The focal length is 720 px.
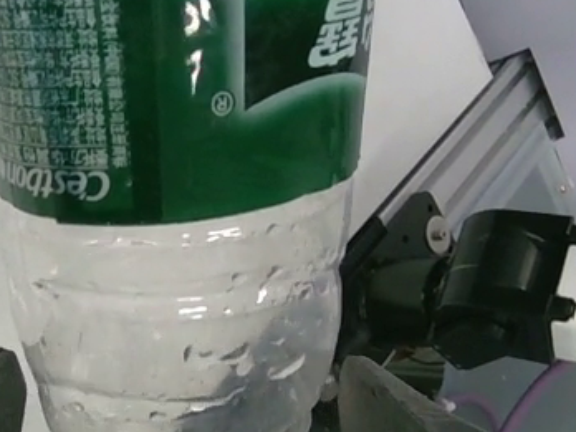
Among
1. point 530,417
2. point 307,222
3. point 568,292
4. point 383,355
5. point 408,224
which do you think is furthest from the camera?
point 530,417

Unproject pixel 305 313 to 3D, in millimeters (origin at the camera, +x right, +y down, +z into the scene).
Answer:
(3, 16, 118)

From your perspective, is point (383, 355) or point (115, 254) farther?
point (383, 355)

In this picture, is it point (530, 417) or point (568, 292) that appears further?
point (530, 417)

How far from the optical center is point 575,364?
72.6 centimetres

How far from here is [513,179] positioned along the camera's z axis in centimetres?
68.0

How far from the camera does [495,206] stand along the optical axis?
2.157 feet

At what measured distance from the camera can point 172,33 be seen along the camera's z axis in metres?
0.090

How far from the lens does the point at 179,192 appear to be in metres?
0.099

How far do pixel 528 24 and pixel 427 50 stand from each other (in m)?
0.137

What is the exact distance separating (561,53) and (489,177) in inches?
5.53

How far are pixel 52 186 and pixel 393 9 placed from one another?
1.730ft

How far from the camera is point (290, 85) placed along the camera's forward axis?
0.327 ft

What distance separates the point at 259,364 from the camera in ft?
0.374

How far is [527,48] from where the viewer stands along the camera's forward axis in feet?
2.337

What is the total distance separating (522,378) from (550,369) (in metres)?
0.043

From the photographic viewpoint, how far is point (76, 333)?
0.105 meters

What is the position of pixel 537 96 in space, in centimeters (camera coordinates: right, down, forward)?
(23.0, -10.9, 72.1)

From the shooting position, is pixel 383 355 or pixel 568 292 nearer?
pixel 568 292

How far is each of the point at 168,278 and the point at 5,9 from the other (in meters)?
0.042

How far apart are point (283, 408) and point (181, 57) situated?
0.205ft

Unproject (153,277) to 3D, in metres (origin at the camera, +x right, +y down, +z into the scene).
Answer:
(-0.020, 0.009, 0.103)

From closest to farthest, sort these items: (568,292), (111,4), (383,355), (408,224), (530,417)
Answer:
(111,4), (568,292), (383,355), (408,224), (530,417)
